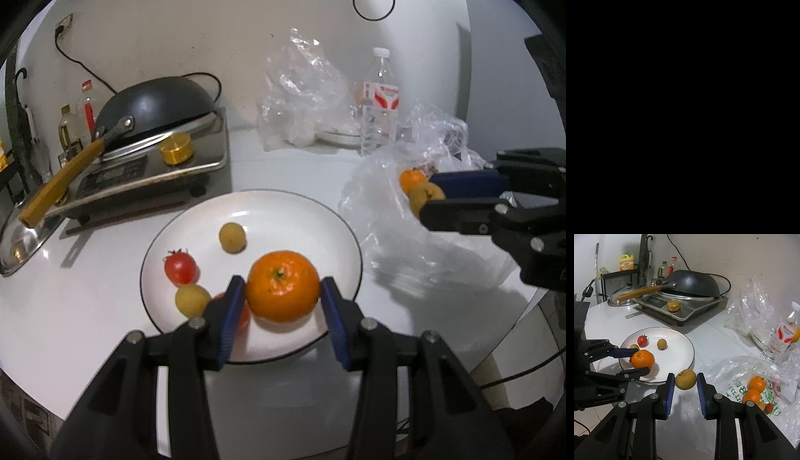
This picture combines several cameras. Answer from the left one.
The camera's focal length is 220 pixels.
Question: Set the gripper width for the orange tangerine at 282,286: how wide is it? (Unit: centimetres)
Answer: approximately 4.0 centimetres

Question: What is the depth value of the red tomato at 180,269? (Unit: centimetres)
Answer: approximately 15.4 centimetres

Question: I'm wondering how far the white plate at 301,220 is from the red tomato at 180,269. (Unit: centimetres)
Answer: approximately 12.2 centimetres

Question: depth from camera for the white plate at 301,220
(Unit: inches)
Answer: approximately 8.4 inches

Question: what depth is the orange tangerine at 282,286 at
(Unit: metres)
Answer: approximately 0.106 metres

